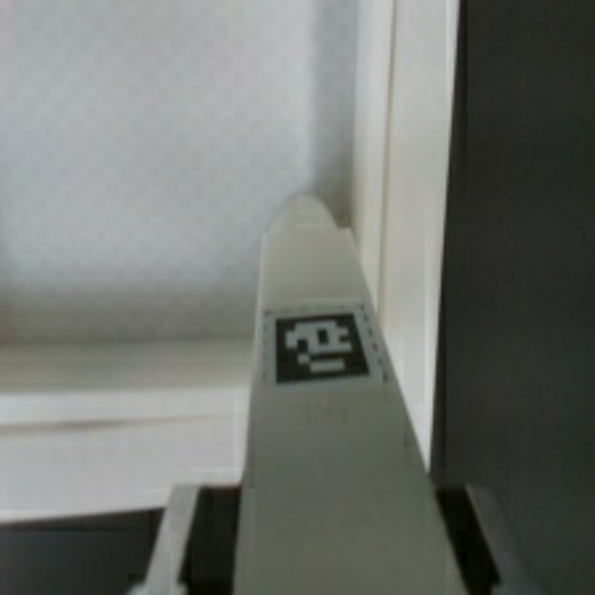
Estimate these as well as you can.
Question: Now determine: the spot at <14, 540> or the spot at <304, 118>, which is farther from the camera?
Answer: The spot at <14, 540>.

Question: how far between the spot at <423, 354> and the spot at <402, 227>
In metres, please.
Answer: 0.030 m.

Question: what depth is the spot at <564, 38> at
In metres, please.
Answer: 0.169 m.

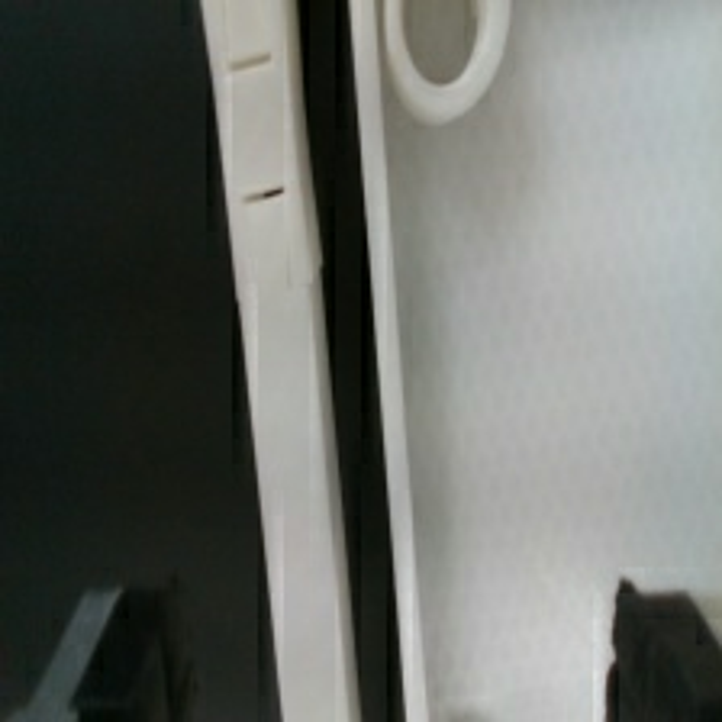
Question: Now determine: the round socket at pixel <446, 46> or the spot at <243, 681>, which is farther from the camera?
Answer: The spot at <243, 681>.

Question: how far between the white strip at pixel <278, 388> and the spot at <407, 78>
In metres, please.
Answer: 0.059 m.

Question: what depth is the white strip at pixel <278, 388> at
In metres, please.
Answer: 0.144 m.

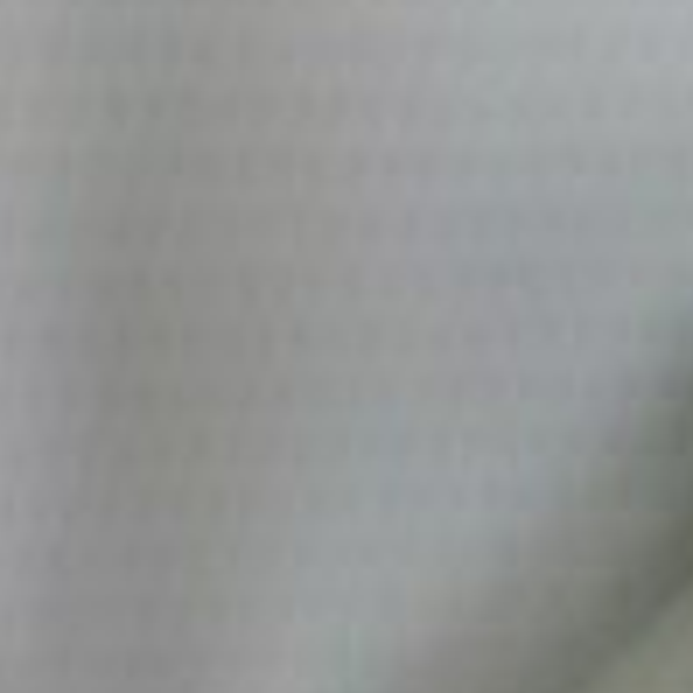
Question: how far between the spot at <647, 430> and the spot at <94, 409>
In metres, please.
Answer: 0.105 m.

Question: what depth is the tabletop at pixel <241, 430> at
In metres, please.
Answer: 0.205 m.

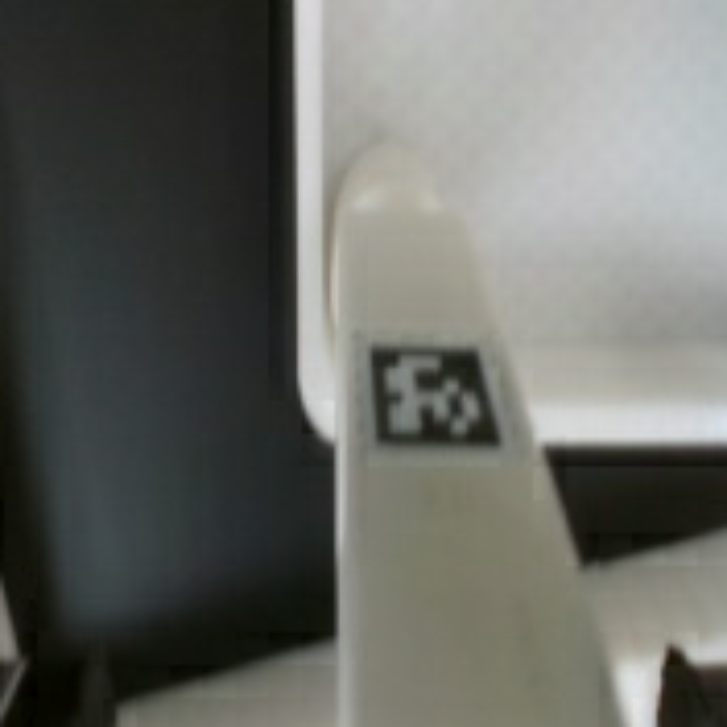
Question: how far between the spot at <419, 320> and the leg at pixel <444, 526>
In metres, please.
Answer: 0.040 m.

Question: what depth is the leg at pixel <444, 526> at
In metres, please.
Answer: 0.092 m.

